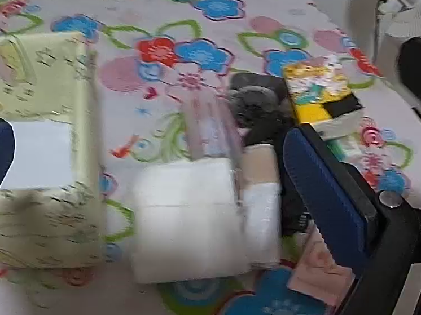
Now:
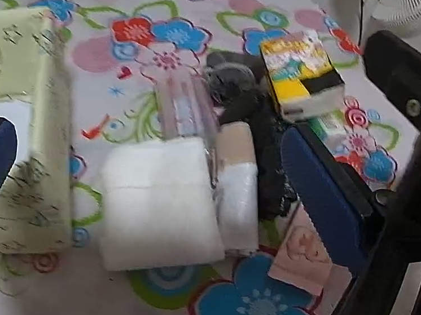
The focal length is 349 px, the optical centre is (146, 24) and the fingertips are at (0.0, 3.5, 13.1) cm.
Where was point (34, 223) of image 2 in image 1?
[72, 240]
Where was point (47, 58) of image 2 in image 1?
[84, 83]
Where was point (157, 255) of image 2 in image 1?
[184, 269]
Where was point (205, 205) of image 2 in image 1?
[230, 222]
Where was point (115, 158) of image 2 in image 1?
[145, 177]
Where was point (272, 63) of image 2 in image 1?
[294, 88]
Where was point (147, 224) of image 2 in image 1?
[175, 240]
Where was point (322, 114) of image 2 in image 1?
[341, 136]
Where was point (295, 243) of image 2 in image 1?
[314, 257]
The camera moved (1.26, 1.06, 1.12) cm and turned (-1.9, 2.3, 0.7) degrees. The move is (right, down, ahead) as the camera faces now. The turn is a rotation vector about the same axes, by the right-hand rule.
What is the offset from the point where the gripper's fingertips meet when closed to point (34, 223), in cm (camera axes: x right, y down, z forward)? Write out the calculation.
In image 1: (72, 240)
Lens distortion: too large to triangulate
Depth by eye ≈ 15.5 cm
Right of the camera ≈ -5.9 cm
Down from the camera ≈ 10.5 cm
From the fingertips = (right, down, depth) − fingertips = (-5.9, 10.5, 15.5) − (0.0, 3.5, 13.1) = (-5.9, 7.0, 2.4) cm
Would closing now pinch that exact spot? no
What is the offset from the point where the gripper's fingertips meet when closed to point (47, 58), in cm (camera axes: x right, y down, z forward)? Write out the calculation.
In image 1: (84, 83)
Lens distortion: too large to triangulate
Depth by eye ≈ 20.6 cm
Right of the camera ≈ -6.1 cm
Down from the camera ≈ 2.1 cm
From the fingertips = (right, down, depth) − fingertips = (-6.1, 2.1, 20.6) − (0.0, 3.5, 13.1) = (-6.1, -1.4, 7.5) cm
Would closing now pinch that exact spot? no
